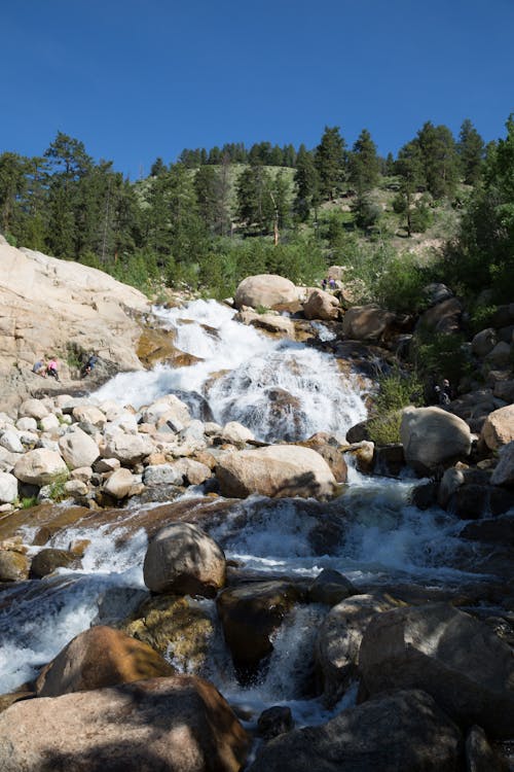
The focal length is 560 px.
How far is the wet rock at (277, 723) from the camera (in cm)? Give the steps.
Opposite edges: (256, 723), (294, 723)
Actual span ≈ 26.9 cm
Span in pixels = 294 - 256 = 38 px
Depth = focal length * actual span / span in pixels = 560 * 26.9 / 38 = 396.4 cm
